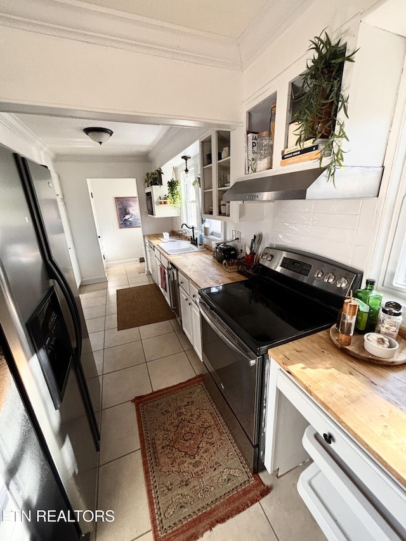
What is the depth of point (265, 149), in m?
1.412
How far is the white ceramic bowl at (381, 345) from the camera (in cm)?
93.7
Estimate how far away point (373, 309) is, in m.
1.085
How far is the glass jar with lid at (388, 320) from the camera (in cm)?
99.9
